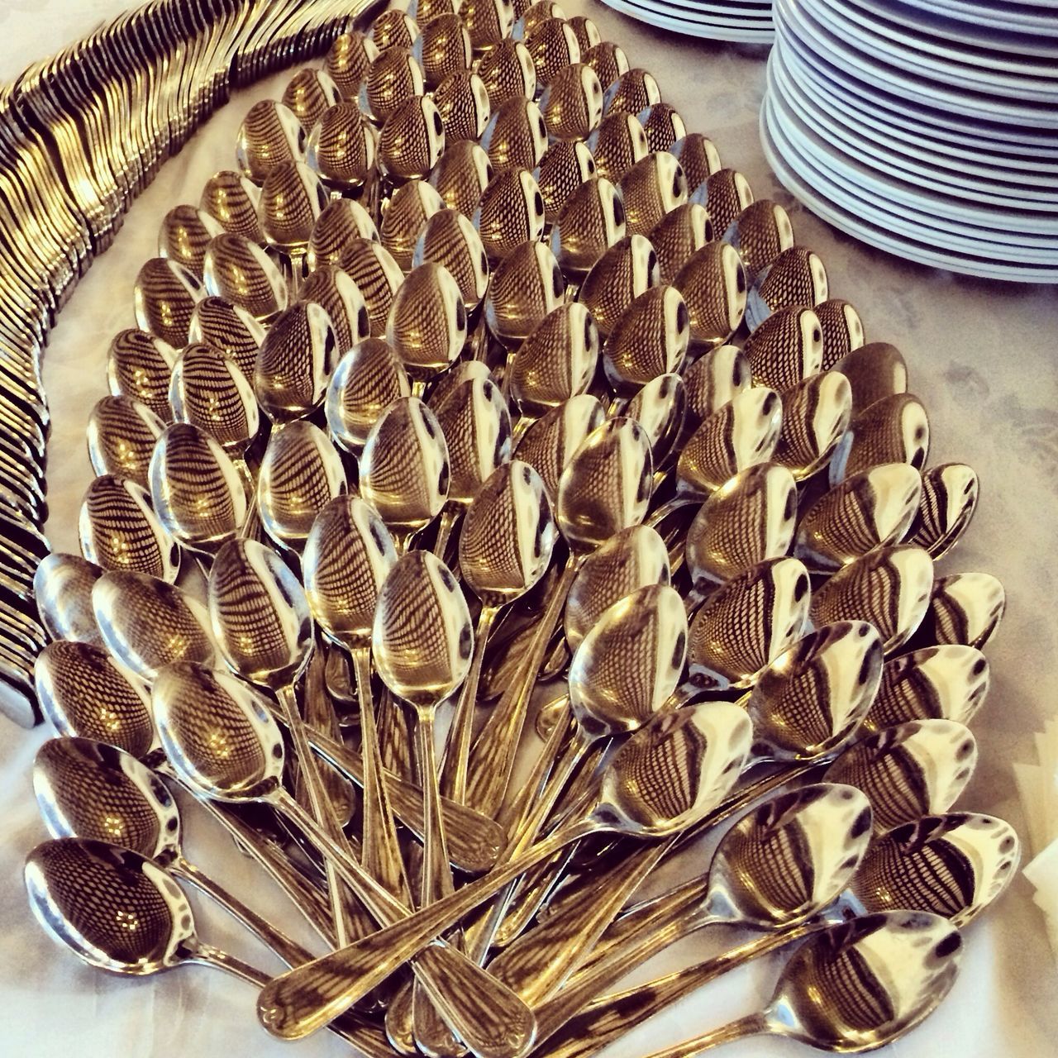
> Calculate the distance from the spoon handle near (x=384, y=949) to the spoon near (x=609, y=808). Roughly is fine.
about 81 mm
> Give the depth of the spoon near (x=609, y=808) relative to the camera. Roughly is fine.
about 483 mm
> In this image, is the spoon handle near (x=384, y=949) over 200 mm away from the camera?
yes
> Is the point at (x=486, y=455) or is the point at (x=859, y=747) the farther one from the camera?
the point at (x=486, y=455)
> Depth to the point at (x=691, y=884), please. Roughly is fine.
about 486 mm
